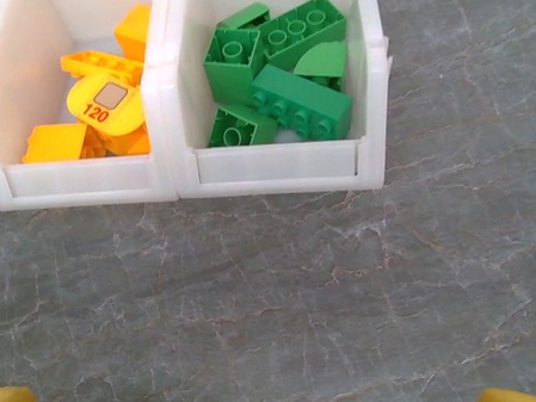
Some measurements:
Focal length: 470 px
> the blocky green lego at pixel (306, 107), width
[A] 5.2 cm
[B] 3.1 cm
B
> Range to the blocky green lego at pixel (306, 107)?
[A] 15.8 cm
[B] 28.7 cm
[C] 4.8 cm
[D] 8.7 cm
B
> How much length does the blocky green lego at pixel (306, 107) have?
[A] 3.2 cm
[B] 2.3 cm
[C] 6.6 cm
[D] 4.6 cm
C
